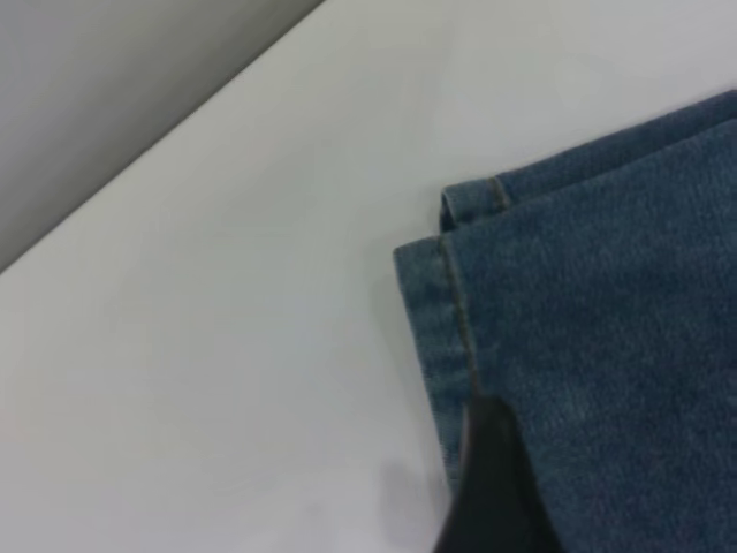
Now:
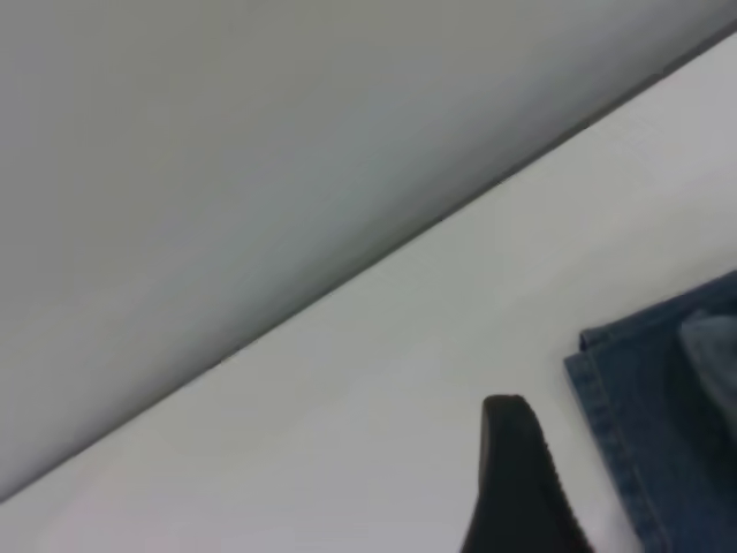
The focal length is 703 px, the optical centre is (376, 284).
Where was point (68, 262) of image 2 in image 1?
out of view
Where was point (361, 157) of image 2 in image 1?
out of view
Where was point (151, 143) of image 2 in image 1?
out of view
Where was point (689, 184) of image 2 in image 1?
out of view
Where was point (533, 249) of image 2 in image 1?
out of view
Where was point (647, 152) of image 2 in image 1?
out of view
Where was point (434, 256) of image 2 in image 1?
out of view
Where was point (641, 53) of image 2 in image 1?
out of view
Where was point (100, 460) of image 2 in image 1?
out of view
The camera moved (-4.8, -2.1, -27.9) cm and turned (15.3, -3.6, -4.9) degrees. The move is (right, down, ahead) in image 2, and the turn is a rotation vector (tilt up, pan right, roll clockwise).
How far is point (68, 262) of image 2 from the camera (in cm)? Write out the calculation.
In image 1: out of view, so can't triangulate
Depth by eye ~ 40.1 cm
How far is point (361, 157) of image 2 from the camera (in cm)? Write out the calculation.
In image 1: out of view, so can't triangulate
Depth by eye ~ 45.4 cm
